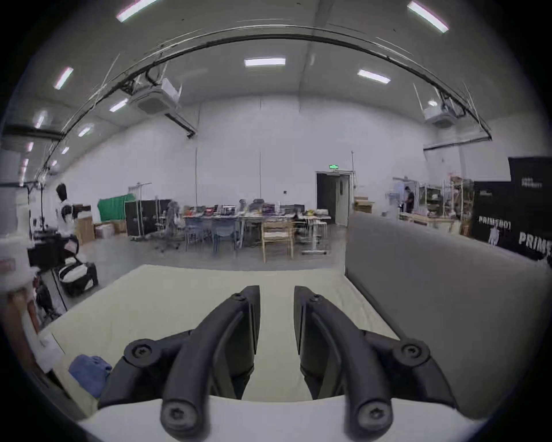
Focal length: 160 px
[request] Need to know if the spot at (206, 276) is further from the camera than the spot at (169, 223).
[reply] no
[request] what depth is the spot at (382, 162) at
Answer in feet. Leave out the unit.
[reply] 19.5
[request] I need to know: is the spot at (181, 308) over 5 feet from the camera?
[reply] no
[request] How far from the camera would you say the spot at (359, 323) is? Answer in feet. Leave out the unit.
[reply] 2.1
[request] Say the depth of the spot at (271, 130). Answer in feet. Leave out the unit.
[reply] 18.7
